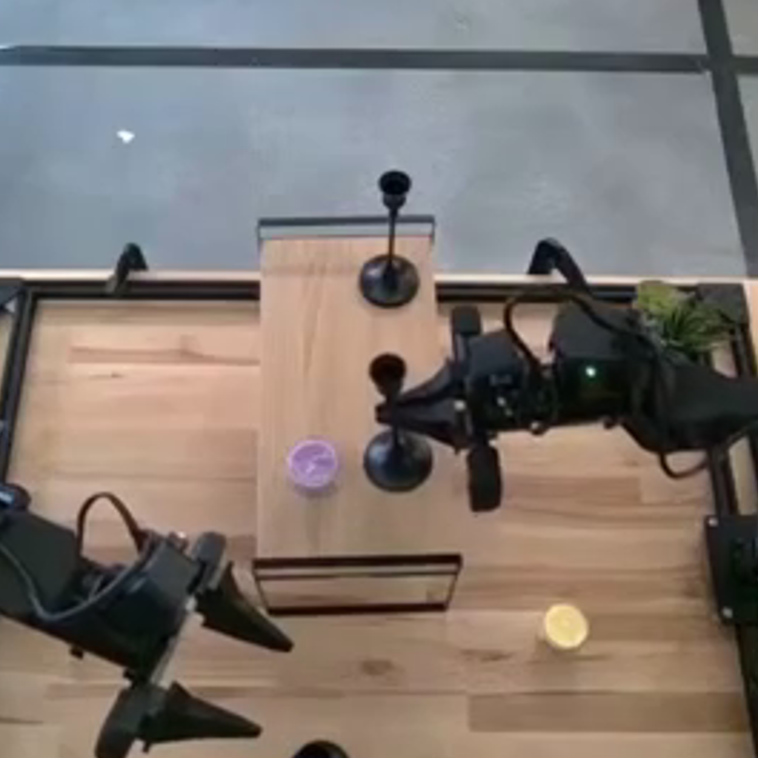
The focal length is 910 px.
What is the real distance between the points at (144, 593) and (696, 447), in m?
0.48
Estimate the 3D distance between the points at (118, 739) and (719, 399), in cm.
52.9
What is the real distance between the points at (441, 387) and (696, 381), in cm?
21.2
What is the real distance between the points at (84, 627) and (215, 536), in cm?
11.8
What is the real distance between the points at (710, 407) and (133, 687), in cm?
49.9
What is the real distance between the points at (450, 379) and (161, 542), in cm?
30.6
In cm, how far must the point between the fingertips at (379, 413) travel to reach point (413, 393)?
3.6
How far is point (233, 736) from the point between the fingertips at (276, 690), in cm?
4.6
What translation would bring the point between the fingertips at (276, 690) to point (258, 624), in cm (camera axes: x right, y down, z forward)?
-1.4, -4.3, 1.9
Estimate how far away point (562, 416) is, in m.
0.79
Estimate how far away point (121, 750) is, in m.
0.57
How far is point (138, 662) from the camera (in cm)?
62.6
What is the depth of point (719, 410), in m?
0.74
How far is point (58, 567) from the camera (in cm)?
55.7
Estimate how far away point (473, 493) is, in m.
0.76
